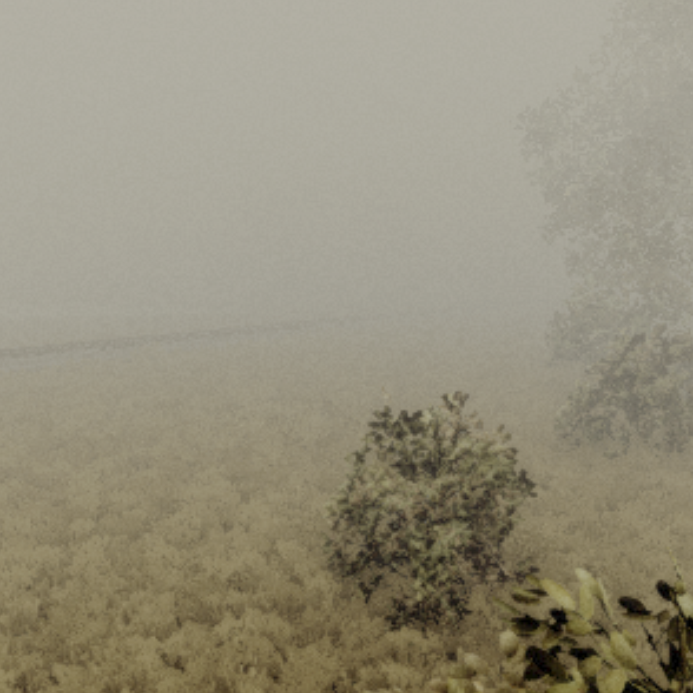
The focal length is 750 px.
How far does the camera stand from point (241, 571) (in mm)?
10857

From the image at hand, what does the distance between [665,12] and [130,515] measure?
24.4 metres

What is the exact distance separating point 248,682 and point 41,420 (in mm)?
14588

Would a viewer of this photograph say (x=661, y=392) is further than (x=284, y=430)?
No

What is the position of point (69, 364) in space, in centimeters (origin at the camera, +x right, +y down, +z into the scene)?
(-1132, 91, 3090)

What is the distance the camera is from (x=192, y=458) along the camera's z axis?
1784 cm

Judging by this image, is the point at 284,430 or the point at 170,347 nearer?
the point at 284,430

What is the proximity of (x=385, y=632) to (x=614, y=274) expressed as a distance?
28679 mm

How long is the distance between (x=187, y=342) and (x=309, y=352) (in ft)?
20.9

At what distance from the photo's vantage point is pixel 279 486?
50.1 ft

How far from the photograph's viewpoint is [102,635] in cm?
885

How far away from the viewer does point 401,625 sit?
870cm

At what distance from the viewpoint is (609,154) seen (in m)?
32.4

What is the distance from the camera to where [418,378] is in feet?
103

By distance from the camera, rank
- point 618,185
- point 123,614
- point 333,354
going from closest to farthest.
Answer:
1. point 123,614
2. point 618,185
3. point 333,354

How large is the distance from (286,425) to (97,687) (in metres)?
12.7

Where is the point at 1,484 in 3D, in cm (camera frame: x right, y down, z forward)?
(-710, 287, 1503)

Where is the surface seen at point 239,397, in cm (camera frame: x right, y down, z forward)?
(-351, 179, 2451)

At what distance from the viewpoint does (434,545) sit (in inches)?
341

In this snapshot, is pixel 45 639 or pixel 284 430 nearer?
pixel 45 639

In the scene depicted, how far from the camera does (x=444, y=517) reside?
919 cm

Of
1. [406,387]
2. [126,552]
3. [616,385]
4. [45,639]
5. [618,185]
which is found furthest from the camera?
[618,185]

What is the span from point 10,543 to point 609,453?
13.5m
